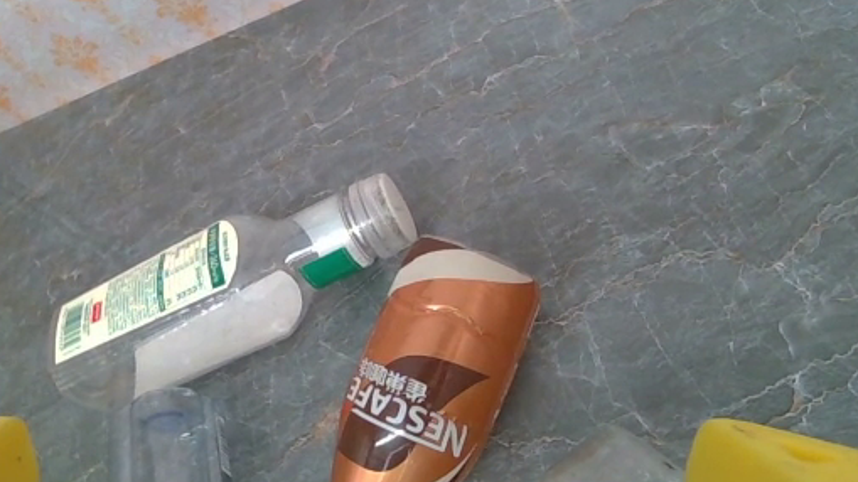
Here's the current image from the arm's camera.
To keep the white label at (193, 270) from colliding with the bottle at (444, 351), which sideways direction in the image should it not be moved, left or right? Right.
With y measured downward from the top of the image, whose center has the higher y number, the bottle at (444, 351) or the white label at (193, 270)? The bottle.
If the white label at (193, 270) and the bottle at (444, 351) swapped places, on which side of the white label at (193, 270) would the bottle at (444, 351) then be in the image, left or right? Left.
